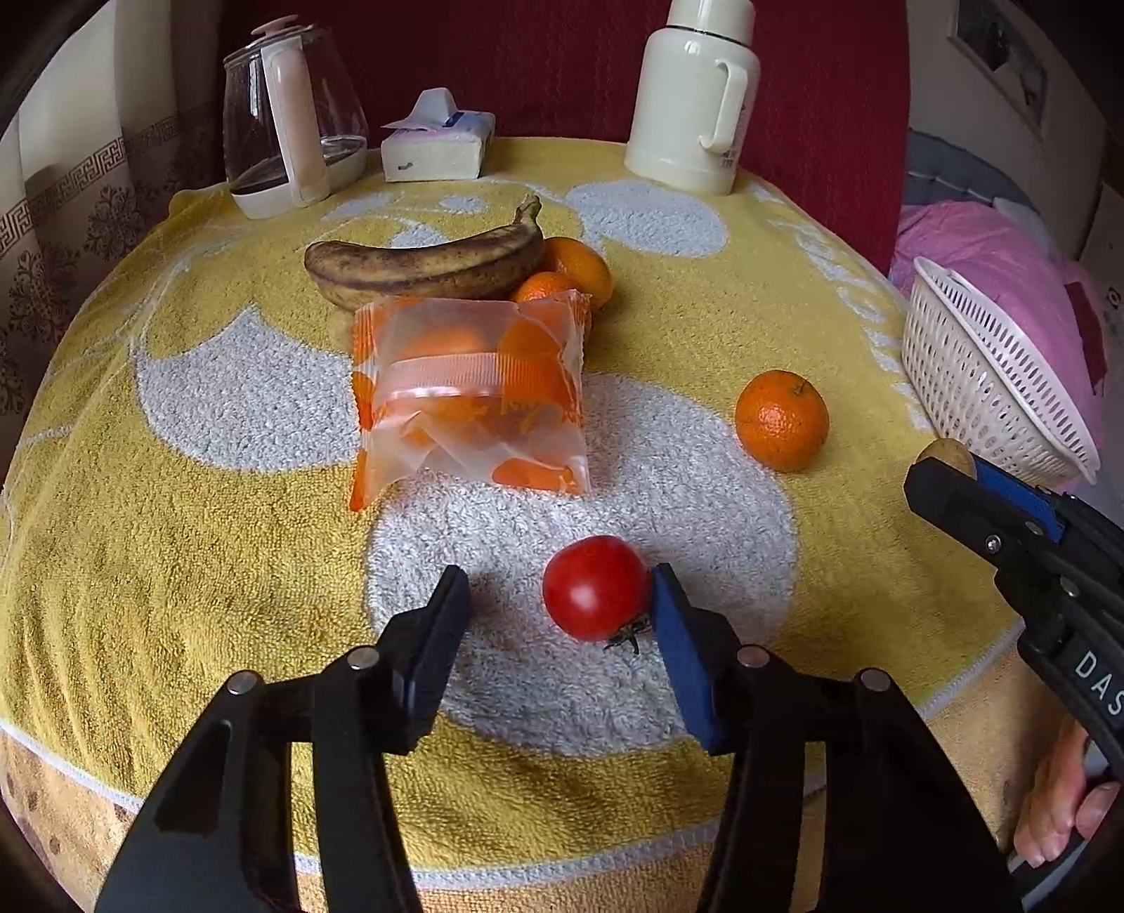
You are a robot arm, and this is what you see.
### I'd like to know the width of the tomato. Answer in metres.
0.028m.

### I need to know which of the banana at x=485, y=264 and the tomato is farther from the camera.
The banana.

